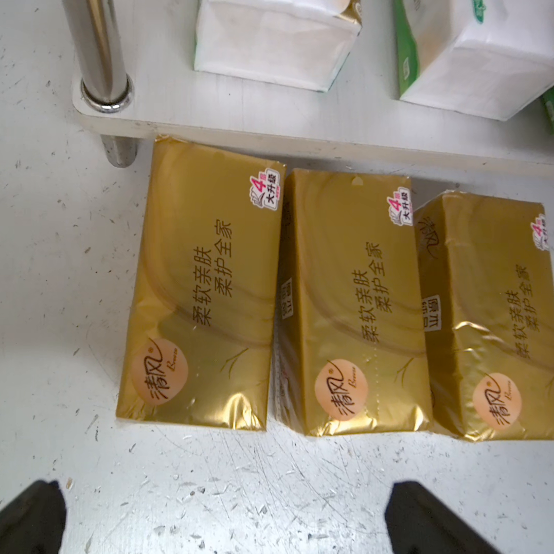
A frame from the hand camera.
sideways move needed to align with the end gold box @ x=483, y=254 in centimetres?
right 17 cm
Left or right: where is the white tissue pack @ x=278, y=39 relative to the jaws?
right
Determine the axial distance between the fingertips and the end gold box @ x=483, y=254. [centimetres]
~15 cm
What vertical correction in the tool frame aligns the tool tip with the white tissue pack @ x=278, y=39 in centimetres?
up 13 cm
